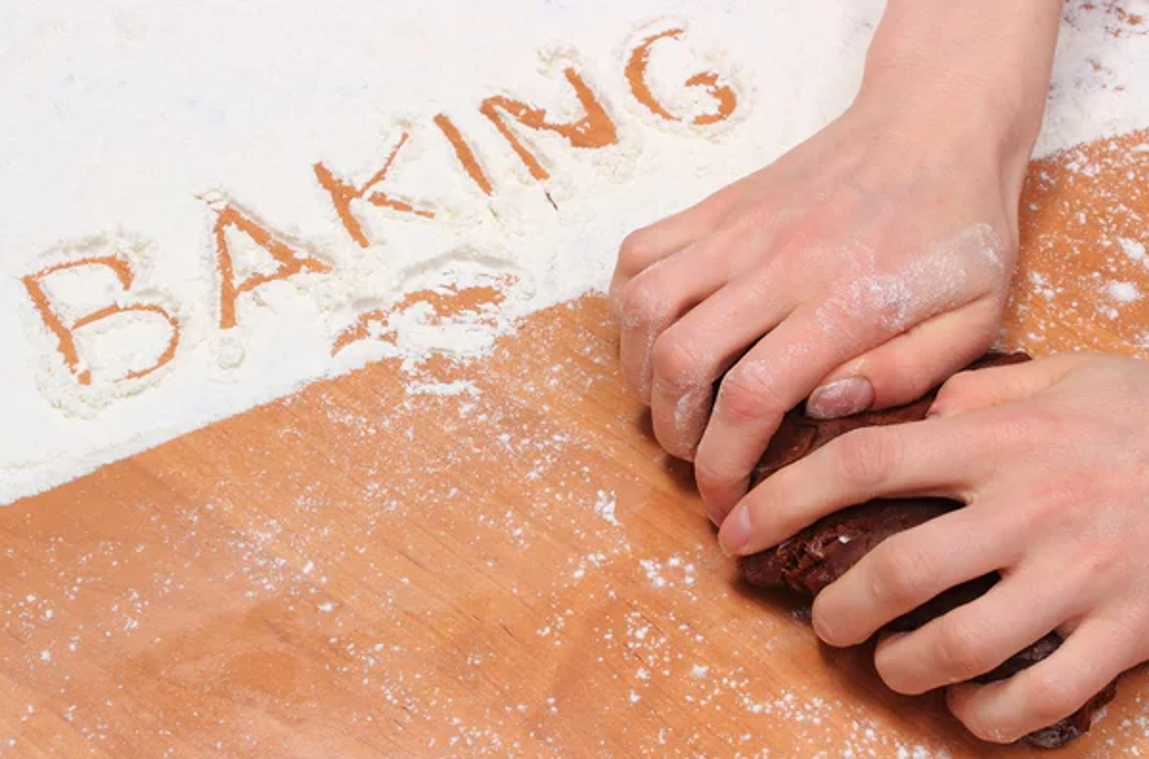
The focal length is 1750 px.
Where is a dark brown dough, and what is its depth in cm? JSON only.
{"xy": [878, 526], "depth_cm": 54.7}
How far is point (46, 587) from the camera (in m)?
0.59
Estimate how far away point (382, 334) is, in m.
0.65
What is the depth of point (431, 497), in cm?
60.5
